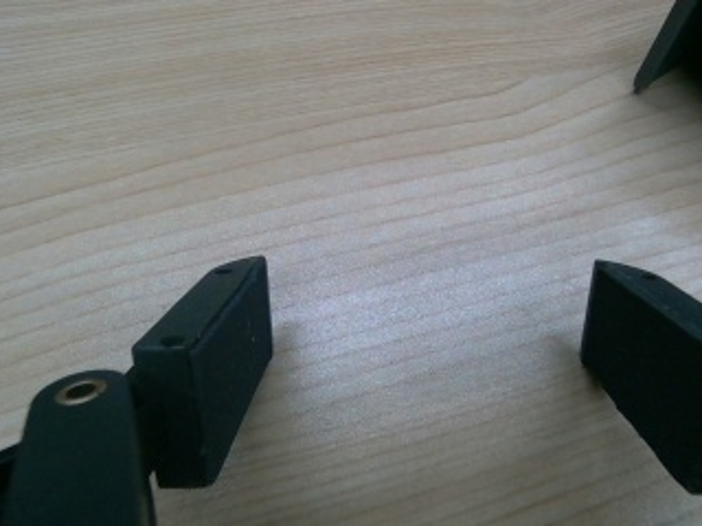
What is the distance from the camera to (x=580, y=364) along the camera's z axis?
0.334ft

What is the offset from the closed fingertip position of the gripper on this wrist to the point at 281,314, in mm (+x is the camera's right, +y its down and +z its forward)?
(-33, 6, 1)

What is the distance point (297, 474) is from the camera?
0.095 meters

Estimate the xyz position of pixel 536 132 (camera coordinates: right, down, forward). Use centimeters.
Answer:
(5.4, -3.8, 13.6)

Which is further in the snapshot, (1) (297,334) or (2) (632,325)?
(1) (297,334)

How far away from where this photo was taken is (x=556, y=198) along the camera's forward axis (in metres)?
0.124

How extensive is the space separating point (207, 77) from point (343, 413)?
11.3 centimetres

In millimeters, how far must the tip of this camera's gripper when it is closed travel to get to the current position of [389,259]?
12

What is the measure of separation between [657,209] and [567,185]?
0.078 feet

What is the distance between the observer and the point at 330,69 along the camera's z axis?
0.499 feet

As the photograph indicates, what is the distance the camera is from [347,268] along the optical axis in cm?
11.7

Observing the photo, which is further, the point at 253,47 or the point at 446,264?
the point at 253,47

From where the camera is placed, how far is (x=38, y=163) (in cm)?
13.8

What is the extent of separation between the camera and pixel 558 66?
0.149 metres

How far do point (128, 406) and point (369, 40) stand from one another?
0.139 m

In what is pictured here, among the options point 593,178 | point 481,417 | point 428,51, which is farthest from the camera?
point 428,51

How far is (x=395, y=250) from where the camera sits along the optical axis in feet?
0.389

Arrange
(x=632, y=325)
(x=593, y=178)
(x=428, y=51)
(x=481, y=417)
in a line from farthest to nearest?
(x=428, y=51), (x=593, y=178), (x=481, y=417), (x=632, y=325)

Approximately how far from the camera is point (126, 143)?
0.460 feet

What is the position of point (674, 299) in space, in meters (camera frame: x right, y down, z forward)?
(0.049, 0.006, 0.069)

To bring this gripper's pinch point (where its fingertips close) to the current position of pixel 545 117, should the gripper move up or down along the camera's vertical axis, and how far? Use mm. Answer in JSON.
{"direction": "up", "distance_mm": 50}

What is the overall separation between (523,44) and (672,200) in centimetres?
7.1

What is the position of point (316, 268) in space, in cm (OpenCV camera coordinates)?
(-0.8, 0.1, 11.7)

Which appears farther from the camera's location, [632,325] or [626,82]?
[626,82]

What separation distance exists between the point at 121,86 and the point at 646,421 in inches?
6.43

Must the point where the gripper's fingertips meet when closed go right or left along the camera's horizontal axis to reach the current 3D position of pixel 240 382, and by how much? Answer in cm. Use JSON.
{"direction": "left", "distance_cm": 3.6}
